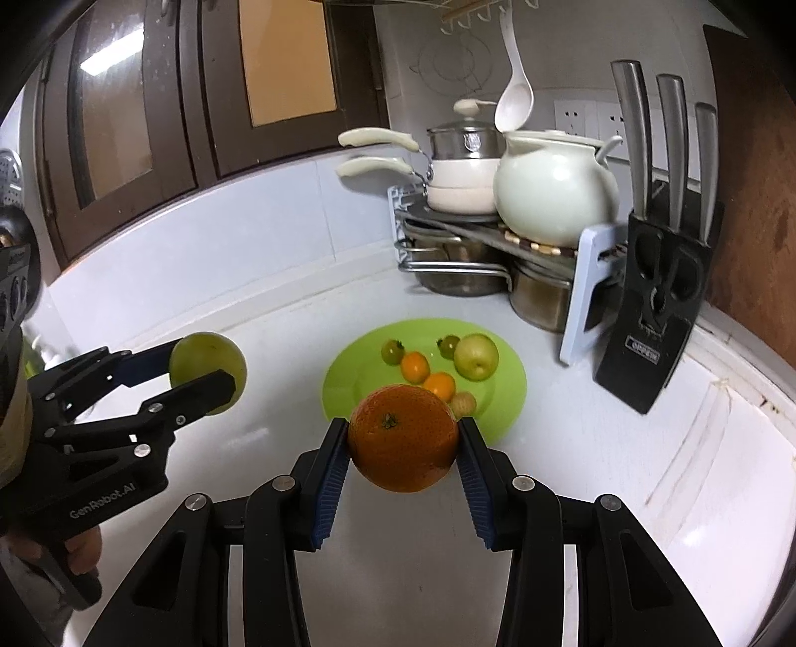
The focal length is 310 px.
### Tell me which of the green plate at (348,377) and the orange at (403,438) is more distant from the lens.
the green plate

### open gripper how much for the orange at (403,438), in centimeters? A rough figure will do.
4 centimeters

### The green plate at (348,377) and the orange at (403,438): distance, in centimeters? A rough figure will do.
26 centimeters

